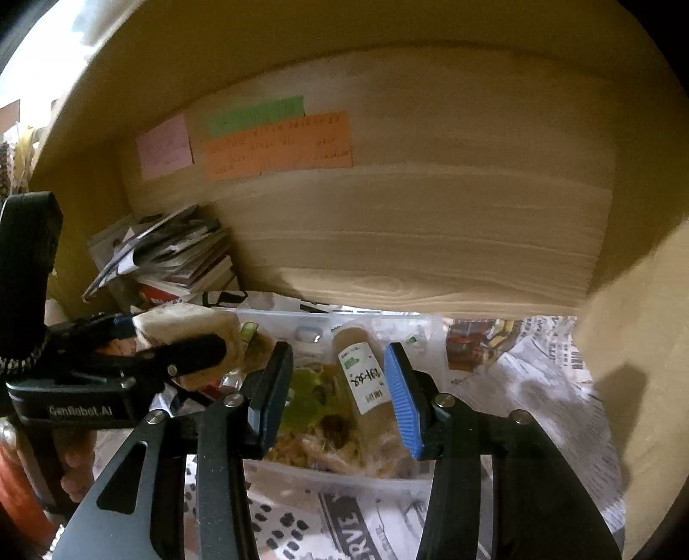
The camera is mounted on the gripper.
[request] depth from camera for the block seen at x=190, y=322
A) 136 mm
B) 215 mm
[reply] A
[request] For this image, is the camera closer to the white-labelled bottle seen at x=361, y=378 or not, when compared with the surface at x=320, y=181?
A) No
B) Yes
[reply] B
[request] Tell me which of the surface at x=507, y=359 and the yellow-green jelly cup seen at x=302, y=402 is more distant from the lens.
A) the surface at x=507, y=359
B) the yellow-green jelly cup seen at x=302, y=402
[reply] A
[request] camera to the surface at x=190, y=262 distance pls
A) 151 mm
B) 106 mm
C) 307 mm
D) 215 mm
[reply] C
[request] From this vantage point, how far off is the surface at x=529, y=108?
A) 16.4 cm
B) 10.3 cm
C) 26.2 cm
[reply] A
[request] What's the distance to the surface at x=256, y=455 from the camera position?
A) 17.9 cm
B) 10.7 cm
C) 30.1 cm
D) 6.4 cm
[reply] D
